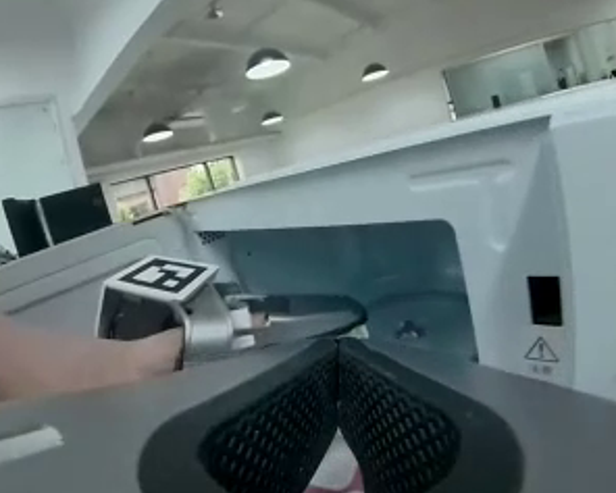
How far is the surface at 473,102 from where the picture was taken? 4.41 metres
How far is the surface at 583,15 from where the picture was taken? 2.81 metres
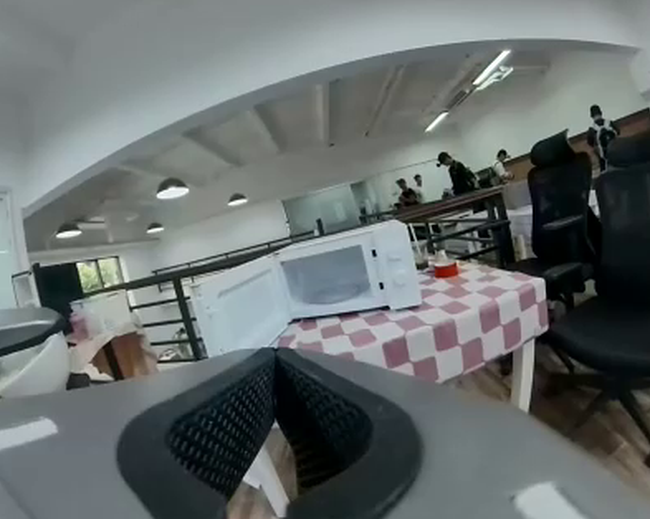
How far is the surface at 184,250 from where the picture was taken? 5.52 metres
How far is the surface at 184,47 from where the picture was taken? 1.37 metres
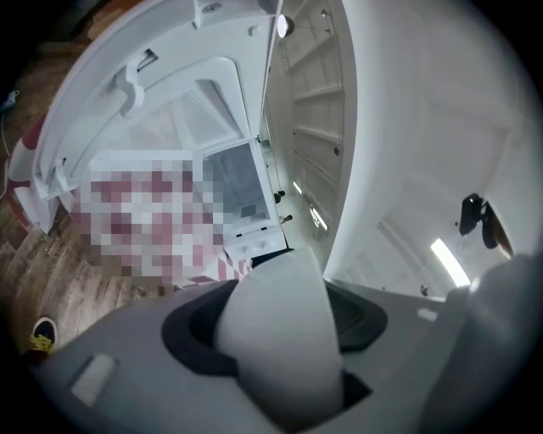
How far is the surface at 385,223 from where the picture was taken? 2.50 metres
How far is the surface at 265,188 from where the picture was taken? 0.42 metres
